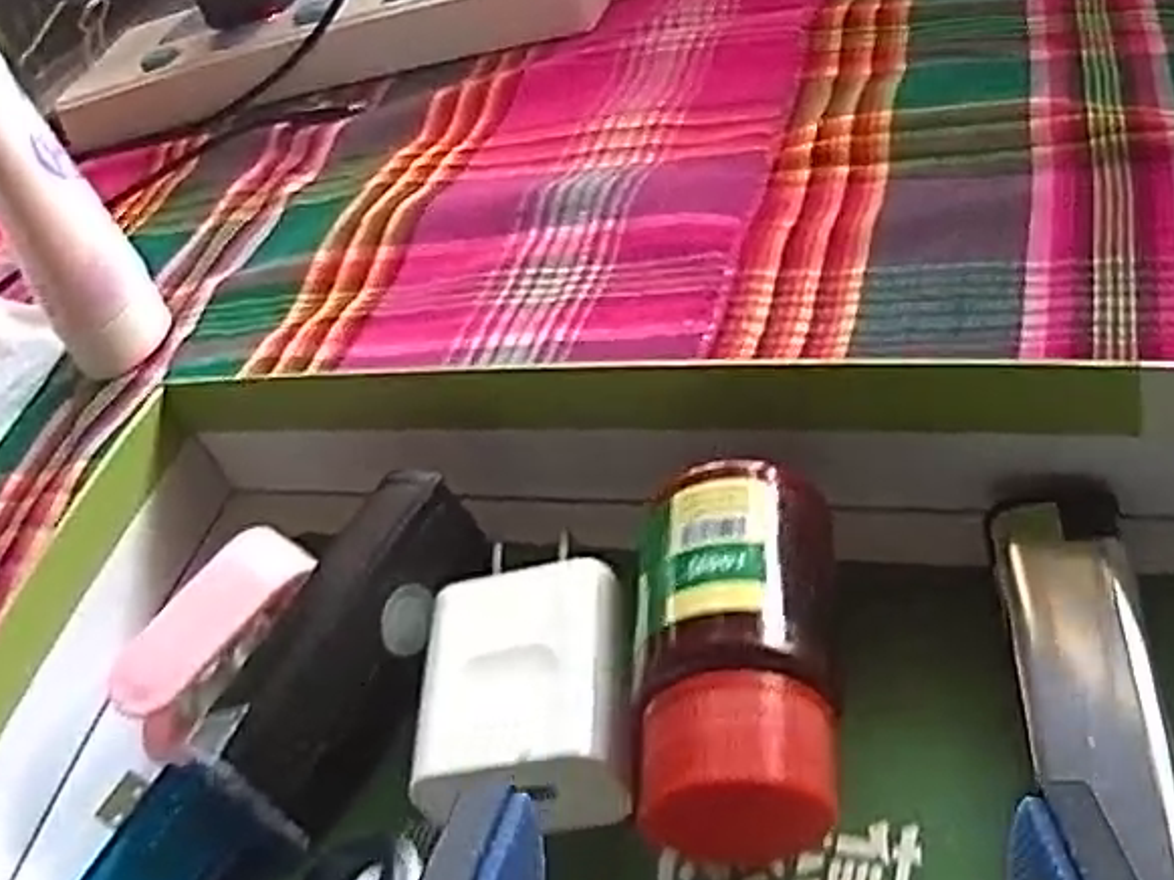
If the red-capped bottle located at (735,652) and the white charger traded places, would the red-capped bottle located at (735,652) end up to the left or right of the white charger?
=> left
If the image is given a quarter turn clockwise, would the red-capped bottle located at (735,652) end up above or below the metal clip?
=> above
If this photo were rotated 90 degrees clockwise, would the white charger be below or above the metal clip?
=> above
